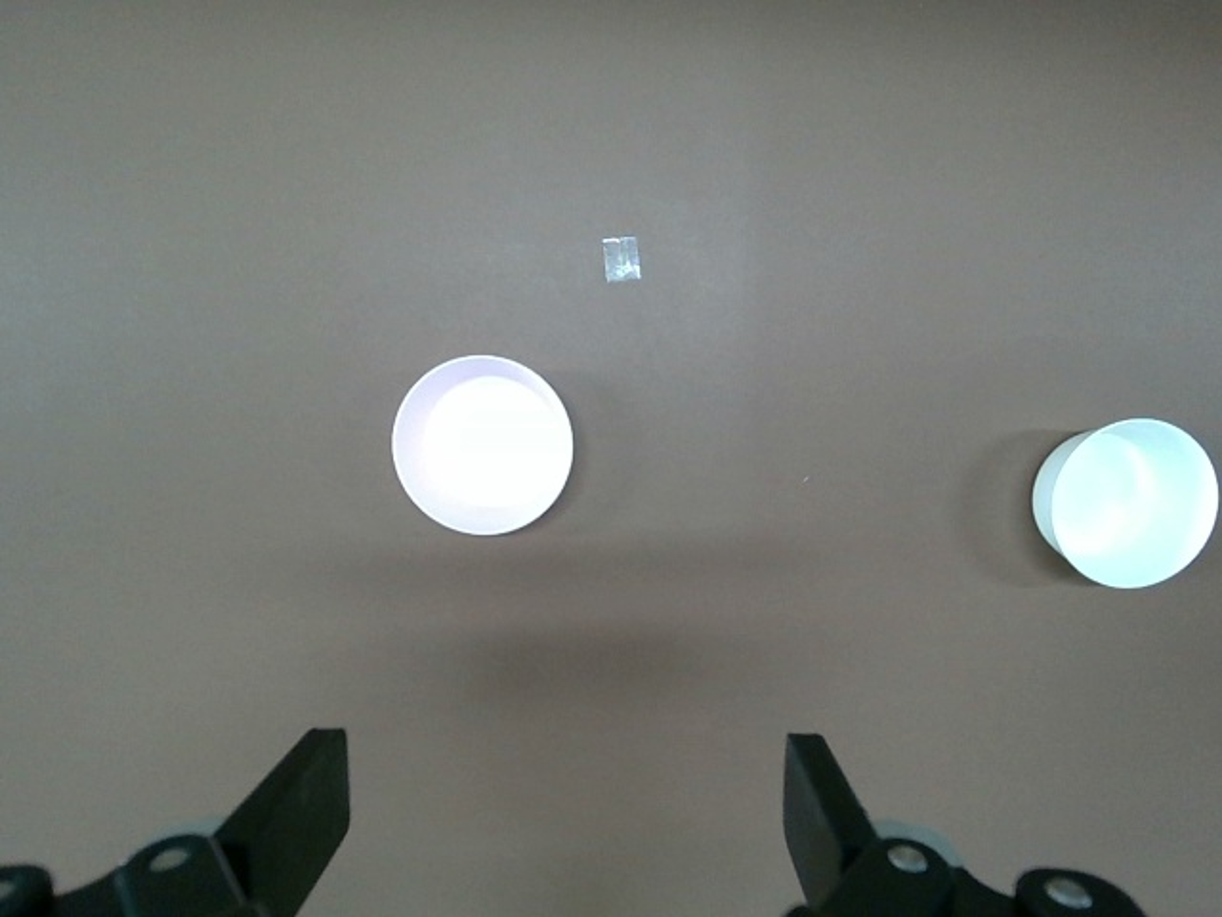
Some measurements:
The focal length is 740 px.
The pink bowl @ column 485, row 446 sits 53.2 cm from the camera.
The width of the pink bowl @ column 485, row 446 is 12.4 cm.
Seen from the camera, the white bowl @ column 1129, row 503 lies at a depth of 54.2 cm.
